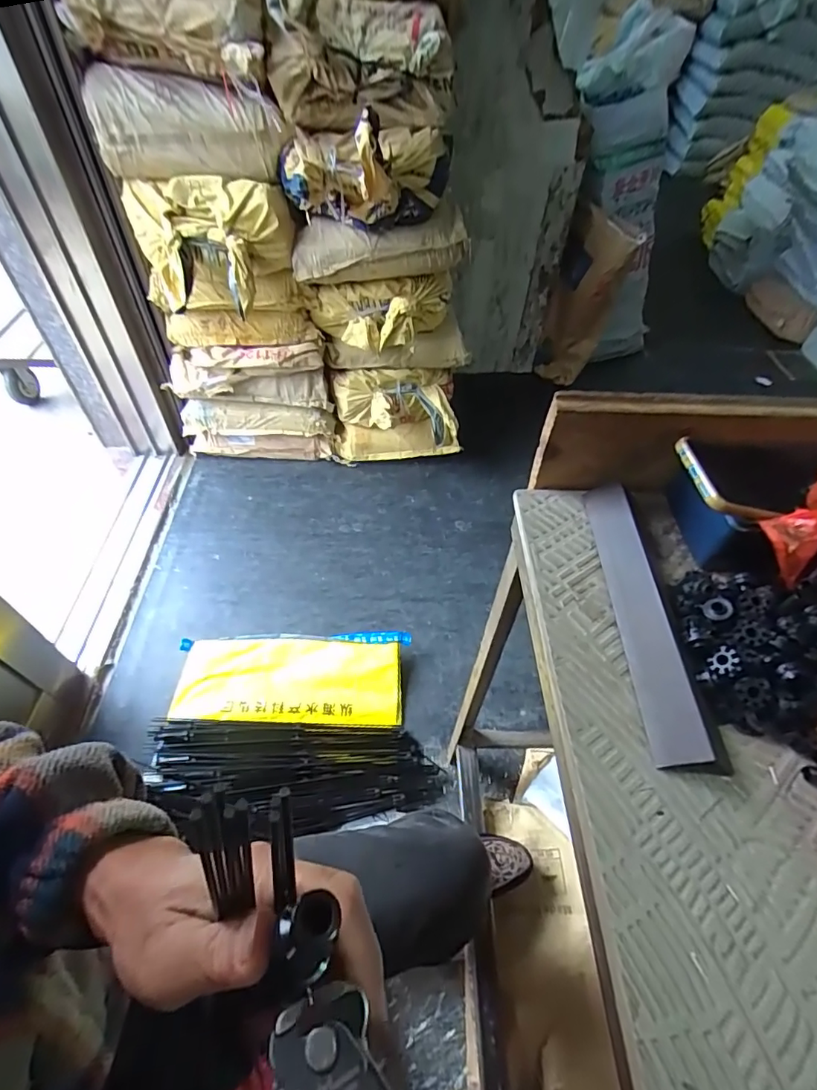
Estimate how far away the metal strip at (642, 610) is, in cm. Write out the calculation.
Opposite edges: (596, 490), (688, 768)
True span ~ 22.4 cm
Span in pixels = sqrt((688 - 596)**2 + (768 - 490)**2) = 293 px
Focal length ~ 490 px
Distance = focal length * true span / span in pixels = 490 * 22.4 / 293 = 37.5 cm
